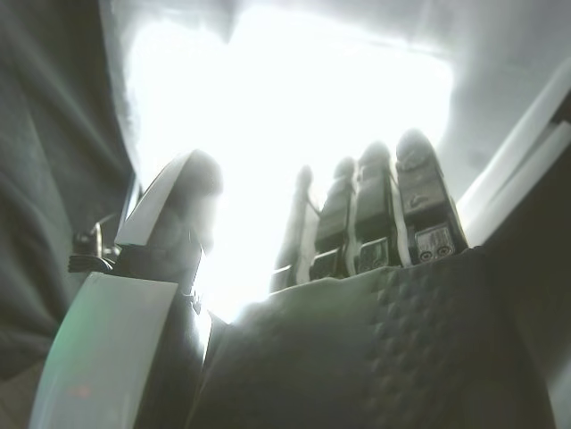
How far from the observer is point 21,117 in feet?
1.597

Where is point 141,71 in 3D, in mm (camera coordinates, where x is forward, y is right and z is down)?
(465, -261, -250)

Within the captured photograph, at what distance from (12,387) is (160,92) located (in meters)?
0.886

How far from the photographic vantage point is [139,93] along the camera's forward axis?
0.492 metres

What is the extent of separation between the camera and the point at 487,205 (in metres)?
0.321

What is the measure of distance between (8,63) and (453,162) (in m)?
0.661

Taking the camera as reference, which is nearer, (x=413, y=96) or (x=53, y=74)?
(x=413, y=96)

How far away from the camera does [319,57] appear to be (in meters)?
0.344

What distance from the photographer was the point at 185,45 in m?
0.412

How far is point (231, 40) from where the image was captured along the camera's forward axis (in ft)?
1.252

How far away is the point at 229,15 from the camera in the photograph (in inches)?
14.49

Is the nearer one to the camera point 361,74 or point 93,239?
point 361,74

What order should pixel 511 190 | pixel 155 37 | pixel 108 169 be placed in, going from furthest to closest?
pixel 108 169
pixel 155 37
pixel 511 190

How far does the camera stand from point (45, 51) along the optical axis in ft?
1.480

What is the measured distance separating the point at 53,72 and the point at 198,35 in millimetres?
279

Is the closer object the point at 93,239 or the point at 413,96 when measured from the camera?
the point at 413,96

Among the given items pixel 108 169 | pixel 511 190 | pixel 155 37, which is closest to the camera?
pixel 511 190

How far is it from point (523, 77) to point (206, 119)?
40.7 centimetres

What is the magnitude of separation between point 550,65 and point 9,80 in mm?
721

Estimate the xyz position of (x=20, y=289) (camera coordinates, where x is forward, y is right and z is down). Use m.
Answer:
(0.652, -0.648, 0.138)

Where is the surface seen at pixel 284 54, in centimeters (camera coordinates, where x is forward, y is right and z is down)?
(36.1, -2.6, -21.4)

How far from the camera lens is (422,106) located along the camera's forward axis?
1.046ft

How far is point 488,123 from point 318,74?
0.197 metres
